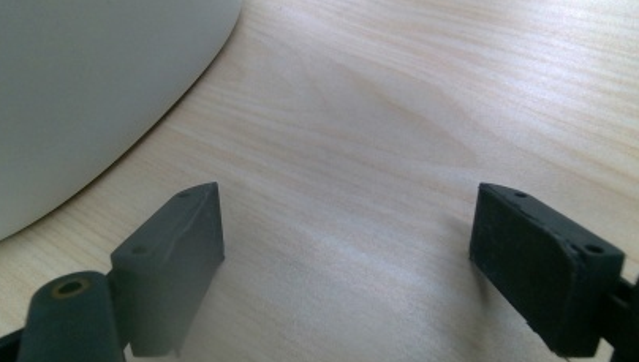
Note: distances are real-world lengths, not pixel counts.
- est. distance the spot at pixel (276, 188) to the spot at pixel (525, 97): 4 inches
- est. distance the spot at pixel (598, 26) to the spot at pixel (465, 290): 6 inches
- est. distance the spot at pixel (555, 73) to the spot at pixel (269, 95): 5 inches
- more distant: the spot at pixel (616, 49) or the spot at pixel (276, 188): The spot at pixel (616, 49)
